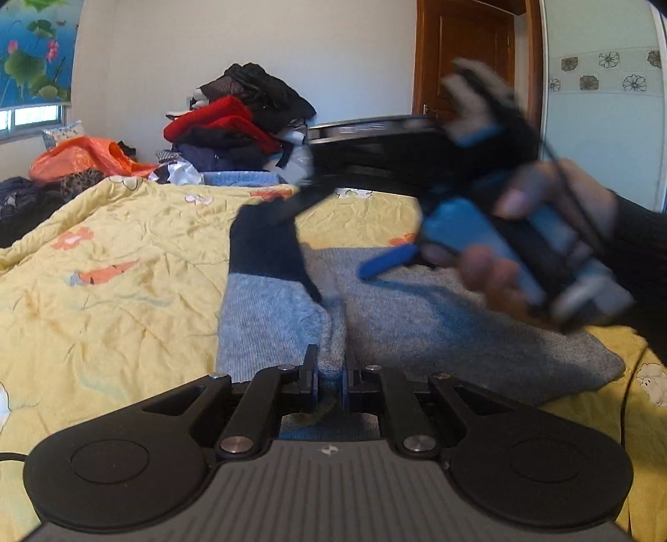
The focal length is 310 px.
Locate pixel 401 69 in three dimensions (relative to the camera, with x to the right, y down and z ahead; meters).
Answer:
(0.565, -1.619, 2.000)

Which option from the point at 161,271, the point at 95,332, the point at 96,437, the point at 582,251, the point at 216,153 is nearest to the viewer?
the point at 96,437

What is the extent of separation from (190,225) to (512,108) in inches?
17.76

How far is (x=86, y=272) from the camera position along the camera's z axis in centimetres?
29.8

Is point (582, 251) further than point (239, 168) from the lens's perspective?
No

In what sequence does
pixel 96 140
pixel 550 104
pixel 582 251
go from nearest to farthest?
pixel 582 251, pixel 96 140, pixel 550 104

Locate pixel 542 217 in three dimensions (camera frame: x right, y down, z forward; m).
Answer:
(0.116, -0.032, 0.138)

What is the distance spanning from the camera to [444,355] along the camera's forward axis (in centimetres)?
20.5

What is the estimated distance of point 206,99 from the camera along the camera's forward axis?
1644mm

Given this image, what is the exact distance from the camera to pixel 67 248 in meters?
0.367

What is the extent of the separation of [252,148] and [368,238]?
4.597ft

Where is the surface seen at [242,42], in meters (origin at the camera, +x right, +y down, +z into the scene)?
(-0.677, -1.836, 1.865)

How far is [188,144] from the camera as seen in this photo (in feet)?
5.029

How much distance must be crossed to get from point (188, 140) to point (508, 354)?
72.40 inches

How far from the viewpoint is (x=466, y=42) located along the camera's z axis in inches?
71.96

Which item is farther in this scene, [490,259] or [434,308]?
[434,308]

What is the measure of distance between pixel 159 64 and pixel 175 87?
0.308m

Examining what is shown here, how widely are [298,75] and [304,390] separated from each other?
98.35 inches

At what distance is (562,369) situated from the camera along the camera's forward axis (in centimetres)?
18.0

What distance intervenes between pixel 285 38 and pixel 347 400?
8.572ft

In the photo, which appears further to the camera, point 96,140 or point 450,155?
point 96,140

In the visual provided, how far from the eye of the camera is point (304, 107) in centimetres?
206.1

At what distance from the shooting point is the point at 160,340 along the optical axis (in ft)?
0.721
